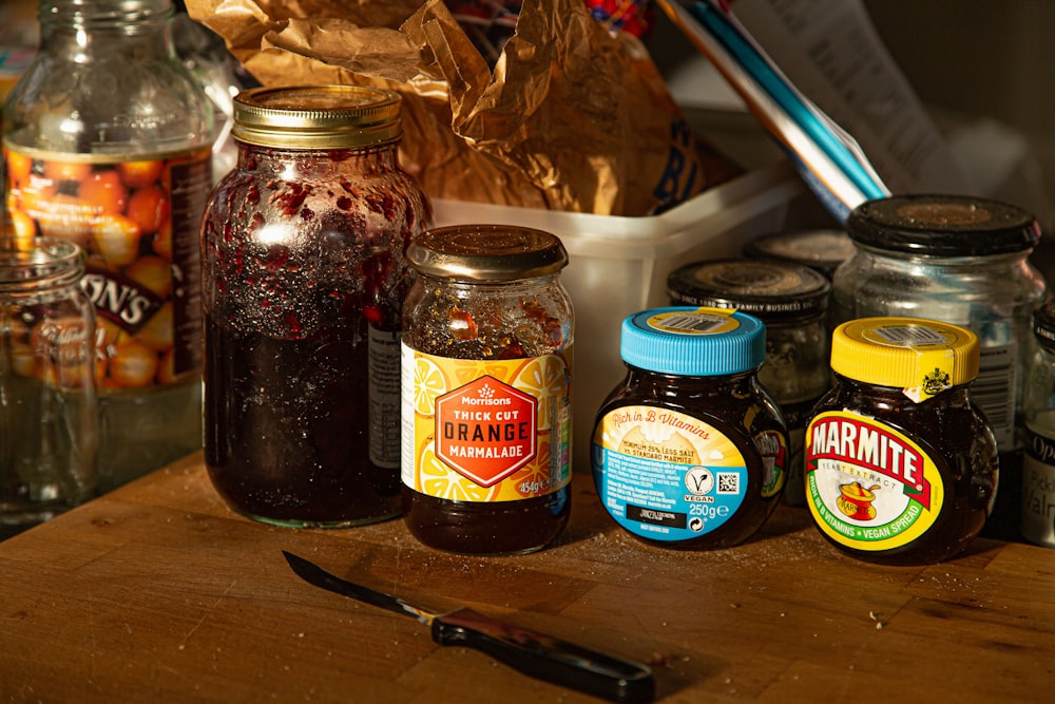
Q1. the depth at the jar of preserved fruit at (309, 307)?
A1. around 84.1 cm

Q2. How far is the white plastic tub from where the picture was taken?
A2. around 91.2 cm

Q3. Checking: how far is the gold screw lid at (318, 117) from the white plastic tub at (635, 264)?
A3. around 17.2 cm

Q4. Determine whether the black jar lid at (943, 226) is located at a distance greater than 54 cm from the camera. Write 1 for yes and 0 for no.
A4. 1

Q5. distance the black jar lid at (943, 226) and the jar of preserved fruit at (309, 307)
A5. around 28.1 cm

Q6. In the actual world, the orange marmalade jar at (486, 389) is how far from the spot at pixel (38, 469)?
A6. around 24.6 cm

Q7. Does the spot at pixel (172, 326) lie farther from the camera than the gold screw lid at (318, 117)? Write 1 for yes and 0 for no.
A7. 1

